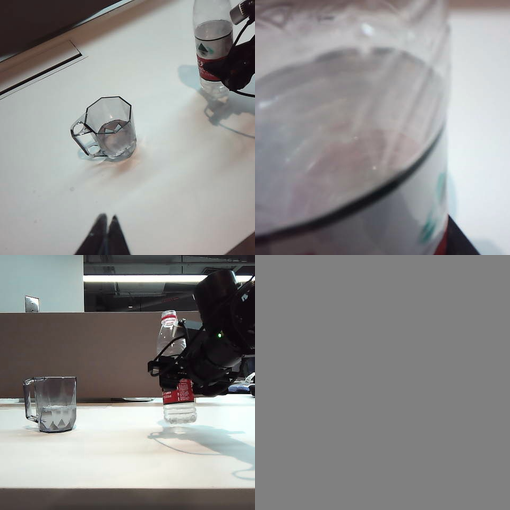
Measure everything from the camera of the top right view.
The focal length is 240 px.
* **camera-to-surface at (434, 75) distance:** 11.5 inches
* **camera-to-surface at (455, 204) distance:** 7.0 inches
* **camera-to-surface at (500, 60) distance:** 10.9 inches
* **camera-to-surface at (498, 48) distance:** 11.5 inches
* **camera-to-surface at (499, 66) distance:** 10.6 inches
